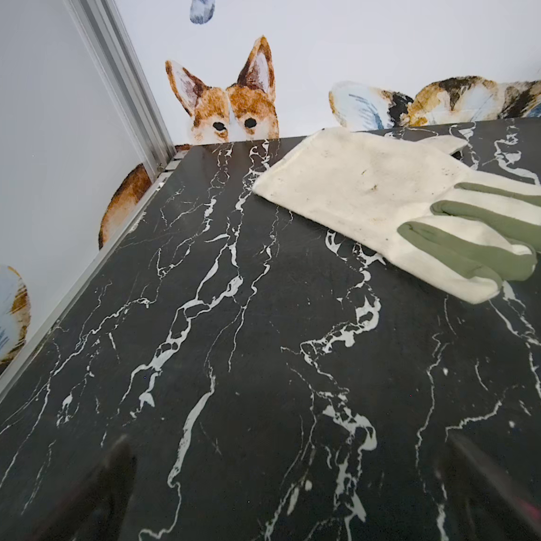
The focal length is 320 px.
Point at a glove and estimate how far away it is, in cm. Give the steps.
Location: (369, 184)
Edge pixels: (297, 146), (535, 252)
Span in the image = √((535 − 297)² + (252 − 146)²) = 261 px
Real span ≈ 24.4 cm
Distance = focal length × real span / span in the image = 320 × 24.4 / 261 = 29.9 cm
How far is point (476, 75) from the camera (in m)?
0.360
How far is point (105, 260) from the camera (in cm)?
30.5
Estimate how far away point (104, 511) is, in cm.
8.3
